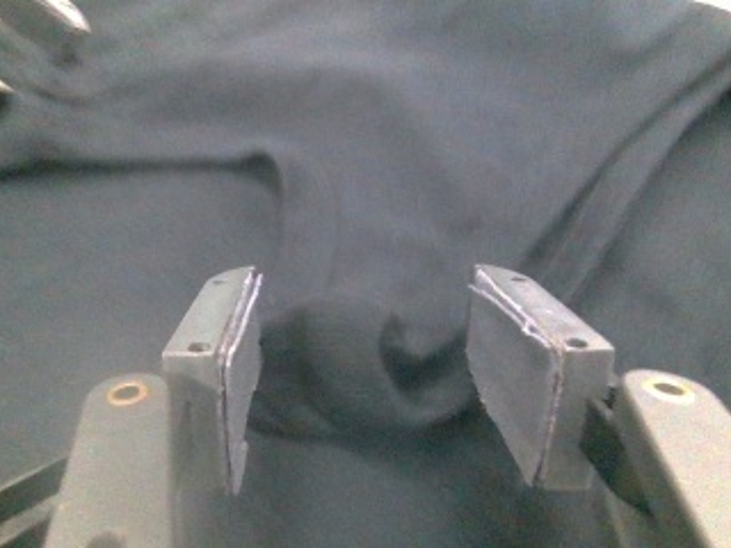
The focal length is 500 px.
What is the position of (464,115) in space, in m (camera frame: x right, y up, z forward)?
(0.035, 0.057, 0.181)

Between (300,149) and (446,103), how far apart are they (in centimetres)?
5.6

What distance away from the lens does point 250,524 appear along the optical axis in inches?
3.64

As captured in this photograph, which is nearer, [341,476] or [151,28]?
[341,476]

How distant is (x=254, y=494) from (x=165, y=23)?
22.1 cm

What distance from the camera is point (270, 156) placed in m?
0.17

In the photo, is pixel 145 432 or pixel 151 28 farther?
pixel 151 28

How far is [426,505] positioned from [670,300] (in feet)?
0.26

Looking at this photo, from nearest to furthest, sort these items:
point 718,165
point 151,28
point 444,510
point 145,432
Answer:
point 145,432 → point 444,510 → point 718,165 → point 151,28

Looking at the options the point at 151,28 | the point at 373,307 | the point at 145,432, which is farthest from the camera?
the point at 151,28

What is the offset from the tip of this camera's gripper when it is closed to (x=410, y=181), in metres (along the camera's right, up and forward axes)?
(0.016, 0.037, 0.054)

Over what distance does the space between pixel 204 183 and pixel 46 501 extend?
0.13 meters

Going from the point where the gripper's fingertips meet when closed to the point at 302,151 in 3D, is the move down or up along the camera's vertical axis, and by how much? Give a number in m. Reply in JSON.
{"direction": "up", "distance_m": 0.050}

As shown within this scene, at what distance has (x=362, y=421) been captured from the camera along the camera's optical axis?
0.340 ft

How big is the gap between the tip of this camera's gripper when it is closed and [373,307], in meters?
0.008

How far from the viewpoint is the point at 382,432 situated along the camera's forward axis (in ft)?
0.34

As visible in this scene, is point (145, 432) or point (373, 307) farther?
point (373, 307)

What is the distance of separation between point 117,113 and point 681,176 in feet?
0.67

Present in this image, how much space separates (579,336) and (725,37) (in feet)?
0.57

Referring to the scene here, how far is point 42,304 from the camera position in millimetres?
147

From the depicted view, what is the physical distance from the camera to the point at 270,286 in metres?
0.14

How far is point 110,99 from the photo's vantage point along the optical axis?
0.20 meters

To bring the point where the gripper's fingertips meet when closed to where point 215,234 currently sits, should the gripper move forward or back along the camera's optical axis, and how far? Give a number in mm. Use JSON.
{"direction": "forward", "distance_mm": 50}

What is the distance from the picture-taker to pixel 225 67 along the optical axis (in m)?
0.20

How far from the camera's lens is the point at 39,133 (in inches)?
7.31

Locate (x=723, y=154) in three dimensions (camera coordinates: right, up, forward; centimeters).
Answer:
(11.5, 3.9, 17.1)

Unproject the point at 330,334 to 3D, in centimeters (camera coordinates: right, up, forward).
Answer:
(-0.8, -1.4, 11.3)
